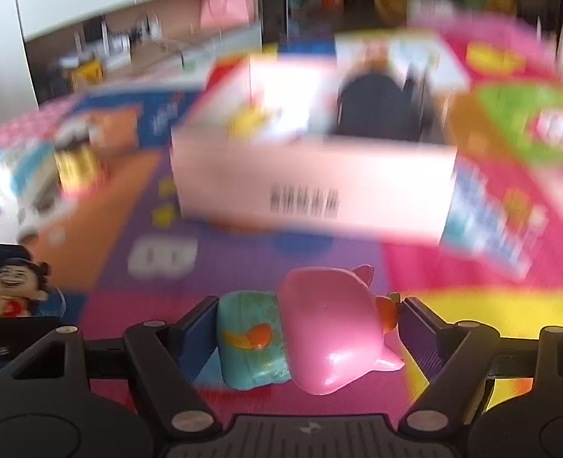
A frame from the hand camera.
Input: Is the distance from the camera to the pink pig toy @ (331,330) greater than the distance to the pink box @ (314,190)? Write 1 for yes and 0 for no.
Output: 0
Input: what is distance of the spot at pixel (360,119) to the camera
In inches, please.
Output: Its depth is about 12.2in.
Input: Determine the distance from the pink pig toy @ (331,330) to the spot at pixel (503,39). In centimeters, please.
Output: About 79.7cm, straight-line.
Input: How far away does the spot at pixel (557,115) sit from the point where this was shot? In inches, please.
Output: 16.8in or so.
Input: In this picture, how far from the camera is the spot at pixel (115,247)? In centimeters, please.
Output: I'd estimate 27.5cm.
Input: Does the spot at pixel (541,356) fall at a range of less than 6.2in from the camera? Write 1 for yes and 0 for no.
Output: 1
